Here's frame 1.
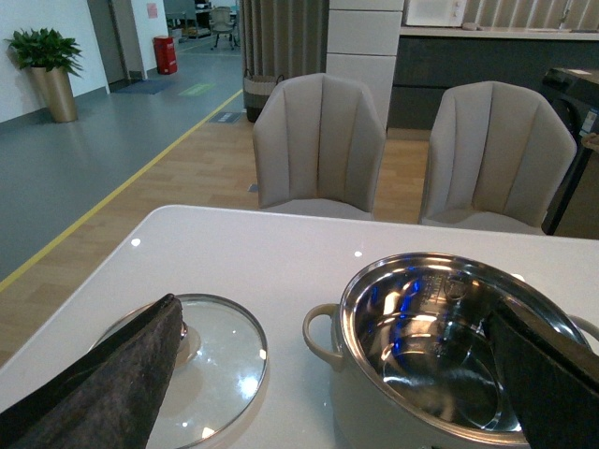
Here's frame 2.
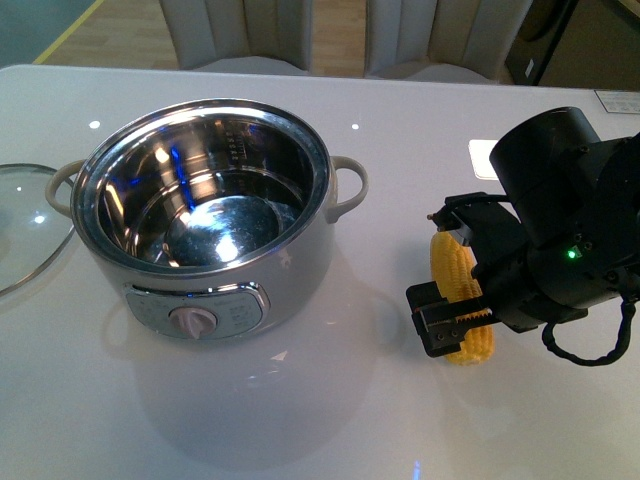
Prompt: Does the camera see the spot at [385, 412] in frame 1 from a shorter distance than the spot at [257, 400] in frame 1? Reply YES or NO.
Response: YES

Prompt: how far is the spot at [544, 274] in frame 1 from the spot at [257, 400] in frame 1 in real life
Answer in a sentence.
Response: Between the spot at [257, 400] in frame 1 and the spot at [544, 274] in frame 1, the distance is 560 mm.

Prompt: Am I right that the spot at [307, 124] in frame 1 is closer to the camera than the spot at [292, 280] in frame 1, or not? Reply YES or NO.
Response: NO

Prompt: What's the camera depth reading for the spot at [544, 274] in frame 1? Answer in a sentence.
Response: Relative to the camera, the spot at [544, 274] in frame 1 sits at a depth of 677 mm.

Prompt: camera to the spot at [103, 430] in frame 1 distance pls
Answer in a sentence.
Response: The spot at [103, 430] in frame 1 lies at roughly 68 mm from the camera.

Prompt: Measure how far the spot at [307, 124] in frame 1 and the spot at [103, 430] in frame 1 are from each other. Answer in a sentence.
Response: A straight line from the spot at [307, 124] in frame 1 to the spot at [103, 430] in frame 1 would be 1430 mm long.

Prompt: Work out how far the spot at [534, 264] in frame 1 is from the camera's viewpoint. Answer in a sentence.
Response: The camera depth at the spot at [534, 264] in frame 1 is 703 mm.

